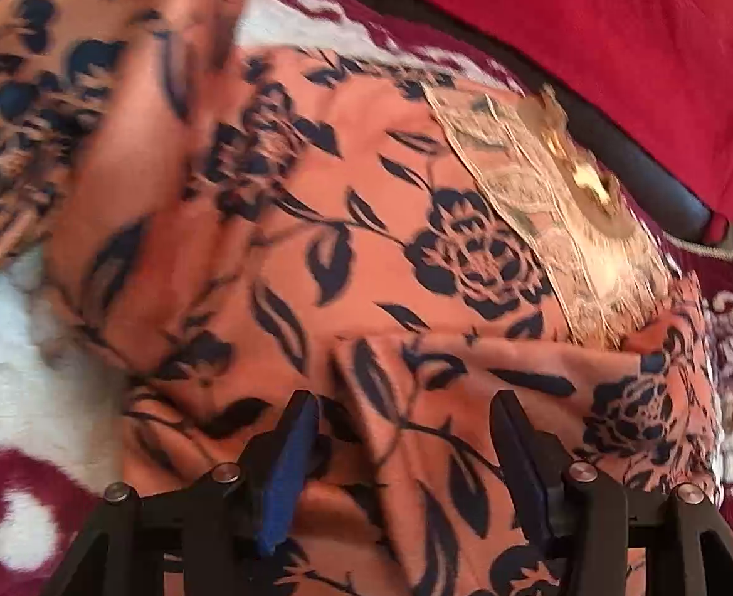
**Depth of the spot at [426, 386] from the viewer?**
14 cm.

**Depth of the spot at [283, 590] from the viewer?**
10 cm.

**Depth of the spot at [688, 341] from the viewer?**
23 cm.

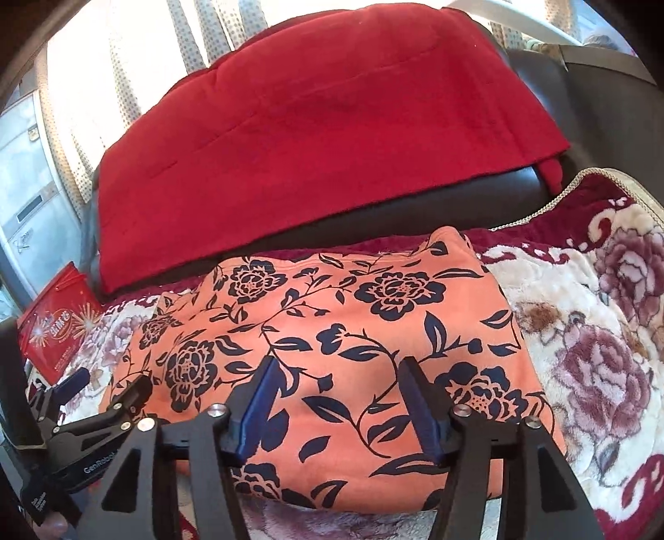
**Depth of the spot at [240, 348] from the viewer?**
20 cm.

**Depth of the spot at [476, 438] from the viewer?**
6 cm.

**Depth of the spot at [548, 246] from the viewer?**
28 cm.

